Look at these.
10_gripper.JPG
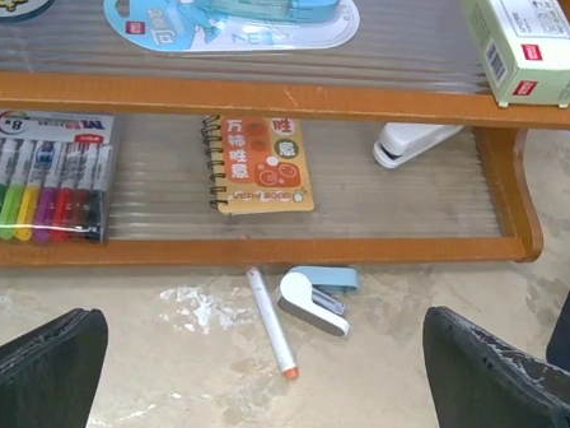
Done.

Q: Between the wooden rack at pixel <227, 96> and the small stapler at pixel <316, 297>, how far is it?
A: Just about 18 cm.
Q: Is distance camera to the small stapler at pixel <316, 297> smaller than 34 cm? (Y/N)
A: N
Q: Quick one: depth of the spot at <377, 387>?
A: Approximately 43 cm.
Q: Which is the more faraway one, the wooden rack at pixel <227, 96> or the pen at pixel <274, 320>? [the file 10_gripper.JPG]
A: The pen is farther.
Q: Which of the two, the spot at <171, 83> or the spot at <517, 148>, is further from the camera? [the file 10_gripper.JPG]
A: The spot at <517, 148>, I'd say.
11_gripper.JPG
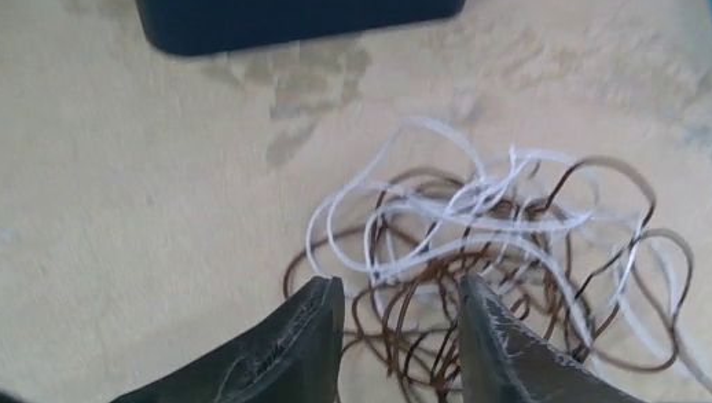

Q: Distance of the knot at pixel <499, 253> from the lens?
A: Looks like 26 cm.
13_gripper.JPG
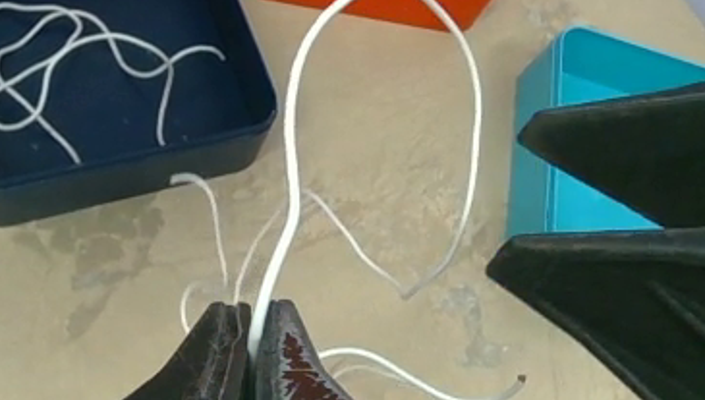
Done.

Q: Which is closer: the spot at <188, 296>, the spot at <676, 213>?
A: the spot at <676, 213>
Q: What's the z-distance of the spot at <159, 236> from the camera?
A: Its depth is about 50 cm.
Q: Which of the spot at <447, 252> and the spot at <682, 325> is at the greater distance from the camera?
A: It's the spot at <447, 252>.
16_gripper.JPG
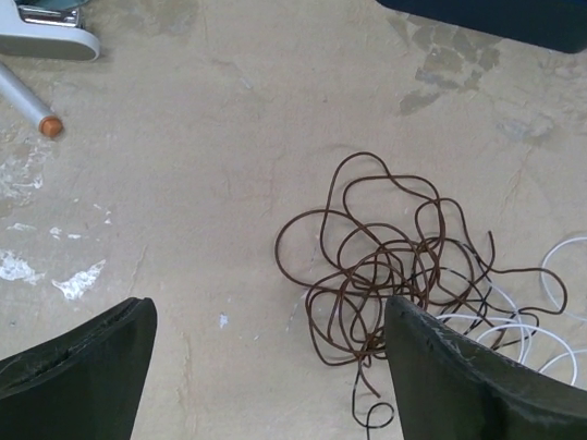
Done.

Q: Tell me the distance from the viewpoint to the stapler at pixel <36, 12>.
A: The stapler at pixel <36, 12> sits about 26 cm away.
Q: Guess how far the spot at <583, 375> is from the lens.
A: 32 cm.
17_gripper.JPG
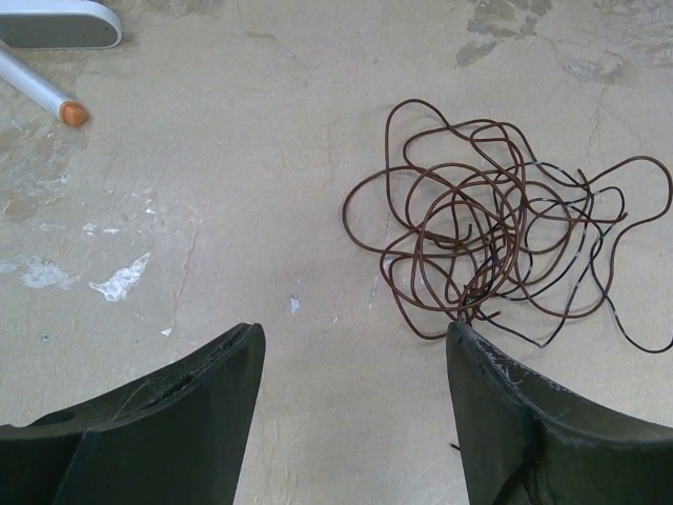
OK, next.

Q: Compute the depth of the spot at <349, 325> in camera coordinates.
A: That's 24 cm.
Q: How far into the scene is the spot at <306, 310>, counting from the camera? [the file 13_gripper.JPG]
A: Roughly 51 cm.
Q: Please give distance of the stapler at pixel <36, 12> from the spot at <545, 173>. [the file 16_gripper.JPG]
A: The distance is about 35 cm.
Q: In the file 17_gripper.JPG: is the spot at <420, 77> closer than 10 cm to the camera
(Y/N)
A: N
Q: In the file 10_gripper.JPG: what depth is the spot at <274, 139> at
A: It's about 48 cm away.
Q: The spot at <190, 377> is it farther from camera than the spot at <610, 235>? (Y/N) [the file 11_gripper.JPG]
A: N
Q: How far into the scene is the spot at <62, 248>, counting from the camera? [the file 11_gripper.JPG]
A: Close to 25 cm.
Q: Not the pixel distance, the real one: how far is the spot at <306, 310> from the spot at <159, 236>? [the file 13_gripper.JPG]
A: About 10 cm, straight-line.
